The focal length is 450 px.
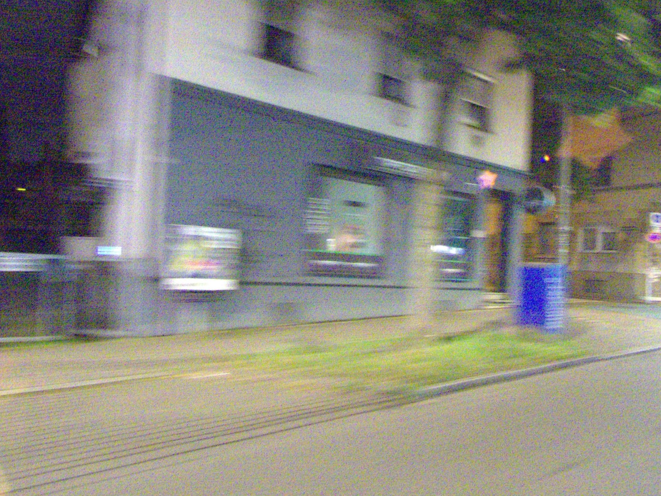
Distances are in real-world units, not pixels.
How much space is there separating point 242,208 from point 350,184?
9.88ft

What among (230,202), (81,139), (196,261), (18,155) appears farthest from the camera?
(18,155)

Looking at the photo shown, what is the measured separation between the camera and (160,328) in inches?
293

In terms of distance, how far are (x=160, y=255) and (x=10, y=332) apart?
2.69m

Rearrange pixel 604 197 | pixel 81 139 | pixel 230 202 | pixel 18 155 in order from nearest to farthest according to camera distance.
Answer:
pixel 230 202, pixel 81 139, pixel 604 197, pixel 18 155

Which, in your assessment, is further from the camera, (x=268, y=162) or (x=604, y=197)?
(x=604, y=197)

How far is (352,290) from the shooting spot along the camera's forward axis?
9887 mm

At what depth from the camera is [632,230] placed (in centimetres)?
2162

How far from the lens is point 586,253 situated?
76.6 feet

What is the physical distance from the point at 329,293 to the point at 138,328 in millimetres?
3865

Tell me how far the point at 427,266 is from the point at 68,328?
6.19 meters

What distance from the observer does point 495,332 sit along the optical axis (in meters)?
8.72

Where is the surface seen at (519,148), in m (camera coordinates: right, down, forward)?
(5.46, -2.77, 13.49)

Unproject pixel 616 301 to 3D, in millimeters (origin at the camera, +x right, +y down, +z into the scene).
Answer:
(10757, 1931, 17658)

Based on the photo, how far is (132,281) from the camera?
7236 millimetres

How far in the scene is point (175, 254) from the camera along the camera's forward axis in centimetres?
714

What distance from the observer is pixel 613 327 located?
10101 mm

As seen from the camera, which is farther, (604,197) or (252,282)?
(604,197)

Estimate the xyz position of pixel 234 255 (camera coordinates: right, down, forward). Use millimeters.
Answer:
(-1796, 147, 8312)

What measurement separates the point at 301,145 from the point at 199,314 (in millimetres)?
3815

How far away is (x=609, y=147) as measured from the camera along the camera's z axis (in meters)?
22.5

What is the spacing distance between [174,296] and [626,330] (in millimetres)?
9203

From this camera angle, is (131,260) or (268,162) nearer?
(131,260)
